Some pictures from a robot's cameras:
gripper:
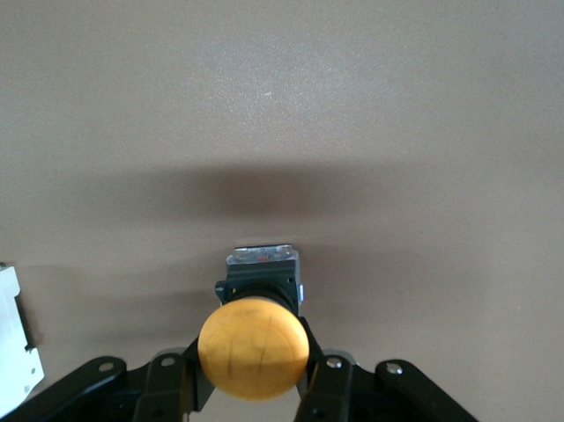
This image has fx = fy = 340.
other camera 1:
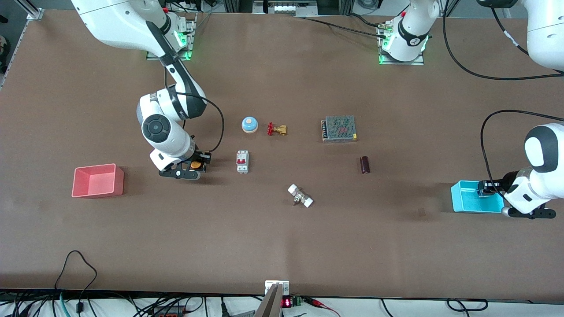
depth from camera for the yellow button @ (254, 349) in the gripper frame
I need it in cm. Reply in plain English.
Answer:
The camera is 11.5 cm from the yellow button @ (254, 349) in the gripper frame.
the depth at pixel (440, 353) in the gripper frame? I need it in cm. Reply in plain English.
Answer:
The depth is 20.8 cm.
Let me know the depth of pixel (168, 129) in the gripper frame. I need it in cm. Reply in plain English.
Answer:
Roughly 17.9 cm from the viewpoint.
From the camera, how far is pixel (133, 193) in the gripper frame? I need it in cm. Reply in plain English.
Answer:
Maybe 18.5 cm.
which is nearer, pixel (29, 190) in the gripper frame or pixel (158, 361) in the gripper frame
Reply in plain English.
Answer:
Should be pixel (158, 361) in the gripper frame.
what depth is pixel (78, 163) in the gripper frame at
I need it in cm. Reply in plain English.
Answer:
The depth is 18.2 cm.
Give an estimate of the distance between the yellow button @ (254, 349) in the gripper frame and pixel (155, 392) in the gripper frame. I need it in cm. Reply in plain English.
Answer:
I'd say 3.3 cm.
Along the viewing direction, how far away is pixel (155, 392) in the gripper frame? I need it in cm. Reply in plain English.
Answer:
The depth is 9.7 cm.
